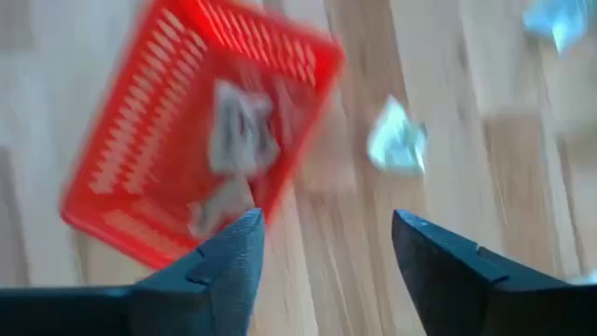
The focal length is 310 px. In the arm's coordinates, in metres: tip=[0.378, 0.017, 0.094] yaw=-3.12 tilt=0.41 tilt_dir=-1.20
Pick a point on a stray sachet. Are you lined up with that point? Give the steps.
Stray sachet: pixel (396, 143)
Spot straight below the gripper: (340, 200)
Error right in the picture ≈ 0.036 m
Error up in the picture ≈ 0.037 m
Picture right, in the arm's axes = (cos(yaw), sin(yaw)) = (cos(-3.12), sin(-3.12)) = (-1.000, -0.022)
Picture up, in the arm's axes = (-sin(yaw), cos(yaw)) = (0.022, -1.000)
Move = error right × picture right + error up × picture up = 0.036 × (-1.000, -0.022) + 0.037 × (0.022, -1.000) = (-0.035, -0.038) m
New position = tip + move = (0.378, 0.017) + (-0.035, -0.038) = (0.343, -0.021) m
Length of the move = √((-0.035)² + (-0.038)²) = 0.052 m
Lined up (within 0.02 m)? 0.052 ≥ 0.02, so no
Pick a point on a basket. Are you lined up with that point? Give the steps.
Basket: pixel (206, 41)
Spot straight below the gripper: (340, 200)
Error right in the picture ≈ -0.091 m
Error up in the picture ≈ 0.109 m
Picture right, in the arm's axes = (cos(yaw), sin(yaw)) = (cos(-3.12), sin(-3.12)) = (-1.000, -0.022)
Picture up, in the arm's axes = (-sin(yaw), cos(yaw)) = (0.022, -1.000)
Move = error right × picture right + error up × picture up = -0.091 × (-1.000, -0.022) + 0.109 × (0.022, -1.000) = (0.093, -0.107) m
New position = tip + move = (0.378, 0.017) + (0.093, -0.107) = (0.471, -0.090) m
Length of the move = √(0.093² + (-0.107)²) = 0.142 m
Lined up (within 0.02 m)? 0.142 ≥ 0.02, so no
